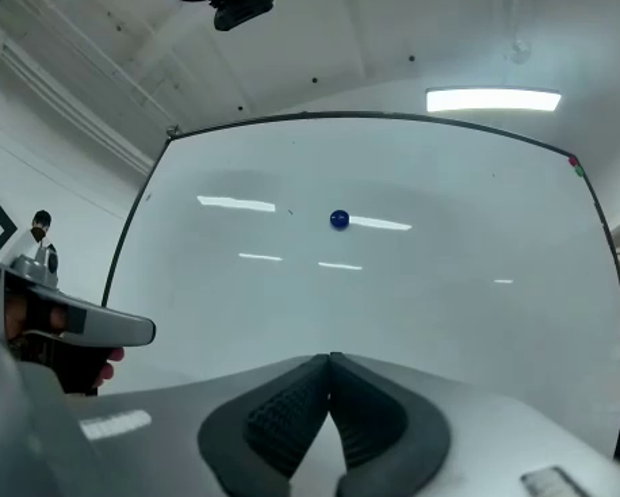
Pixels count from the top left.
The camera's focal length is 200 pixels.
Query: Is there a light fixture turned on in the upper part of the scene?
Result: Yes, there is.
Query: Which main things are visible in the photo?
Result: A whiteboard, a blue round object, gripper fingers, a ceiling and a lit ceiling light.
Query: Determine the distance from the magnet at (340, 220) to the spot at pixel (237, 99).
Result: Roughly 112.3 inches
Query: Depth of the spot at pixel (237, 99) from the viewer?
Result: Roughly 88.2 inches
Query: Depth to the spot at pixel (155, 237), please.
Result: Roughly 14.7 inches
Query: What's the length of the vector from the spot at pixel (256, 346) to the spot at pixel (347, 99)?
Result: Roughly 98.0 inches
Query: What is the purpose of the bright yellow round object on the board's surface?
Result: The round object on the board is dark blue rather than yellow, and its purpose cannot be confirmed from the photo alone.
